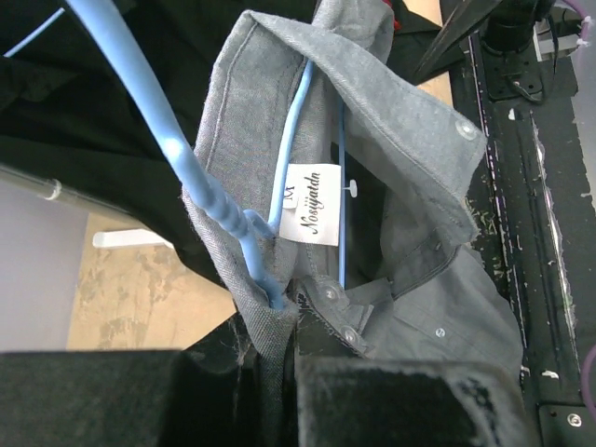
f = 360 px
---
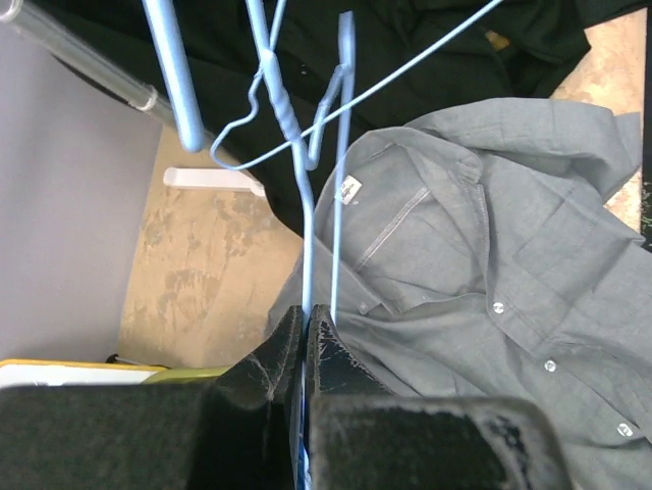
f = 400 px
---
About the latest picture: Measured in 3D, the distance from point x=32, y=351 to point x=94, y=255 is 6 inches.
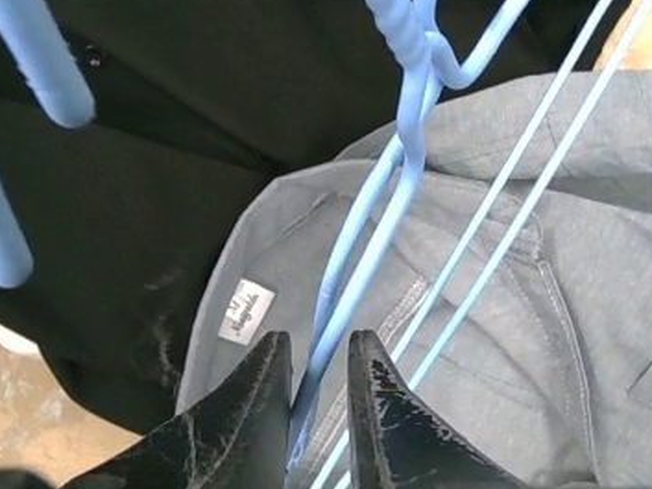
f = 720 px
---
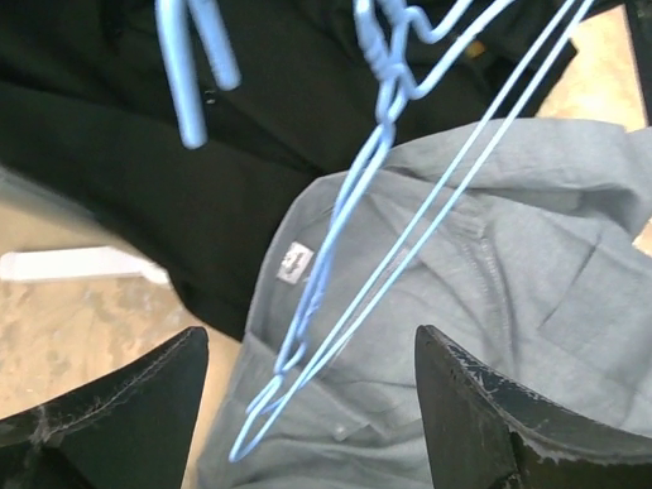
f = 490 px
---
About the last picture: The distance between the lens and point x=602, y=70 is 19 inches.
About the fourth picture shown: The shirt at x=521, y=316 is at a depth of 15 inches.
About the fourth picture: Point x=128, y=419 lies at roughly 4 inches from the camera.
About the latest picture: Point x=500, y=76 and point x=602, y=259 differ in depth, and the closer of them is point x=602, y=259.
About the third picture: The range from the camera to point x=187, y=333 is 15 inches.
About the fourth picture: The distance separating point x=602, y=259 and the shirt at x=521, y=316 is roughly 3 inches.
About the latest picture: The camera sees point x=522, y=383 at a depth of 15 inches.
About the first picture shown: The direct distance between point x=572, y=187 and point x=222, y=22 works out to 20 inches.
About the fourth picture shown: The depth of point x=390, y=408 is 16 inches.
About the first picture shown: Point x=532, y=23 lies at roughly 19 inches from the camera.
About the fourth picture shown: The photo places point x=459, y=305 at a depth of 16 inches.
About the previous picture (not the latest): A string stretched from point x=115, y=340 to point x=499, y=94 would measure 9 inches.
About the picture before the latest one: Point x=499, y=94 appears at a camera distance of 14 inches.
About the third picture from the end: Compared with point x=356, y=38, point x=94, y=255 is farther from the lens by 5 inches.
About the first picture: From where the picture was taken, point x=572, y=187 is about 19 inches away.
